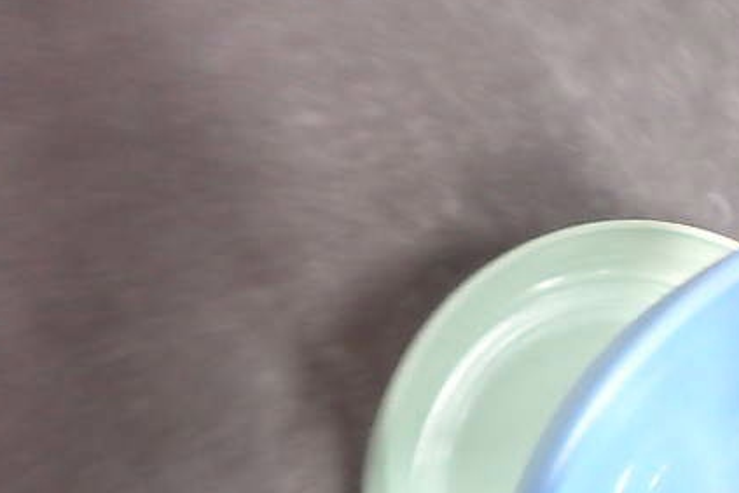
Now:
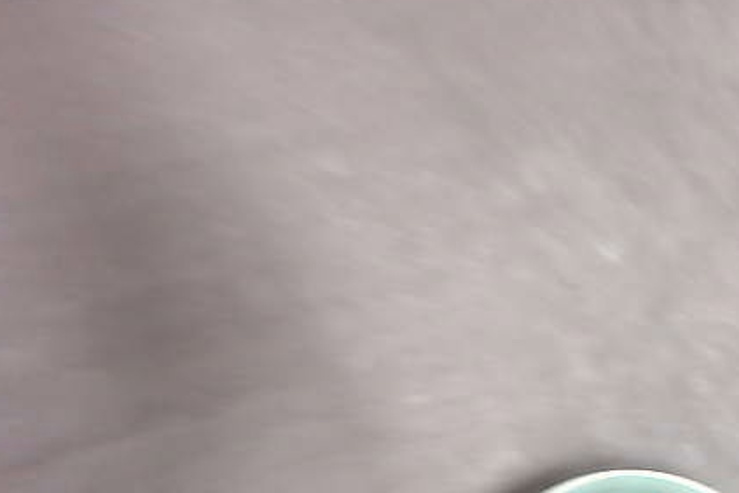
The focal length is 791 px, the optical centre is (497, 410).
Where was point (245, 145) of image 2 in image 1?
out of view
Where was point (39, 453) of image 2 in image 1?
out of view
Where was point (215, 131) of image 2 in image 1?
out of view
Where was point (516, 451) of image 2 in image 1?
[458, 203]
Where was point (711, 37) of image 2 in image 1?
out of view
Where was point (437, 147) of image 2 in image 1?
out of view
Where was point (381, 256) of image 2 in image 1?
out of view
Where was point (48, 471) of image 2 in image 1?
out of view
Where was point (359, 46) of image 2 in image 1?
out of view
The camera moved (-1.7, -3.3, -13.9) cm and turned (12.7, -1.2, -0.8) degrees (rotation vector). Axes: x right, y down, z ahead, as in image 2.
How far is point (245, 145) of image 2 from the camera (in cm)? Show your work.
Match in image 1: out of view, so can't triangulate
Depth ≈ 46.5 cm
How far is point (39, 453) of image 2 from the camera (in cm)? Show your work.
Match in image 1: out of view, so can't triangulate
Depth ≈ 37.1 cm
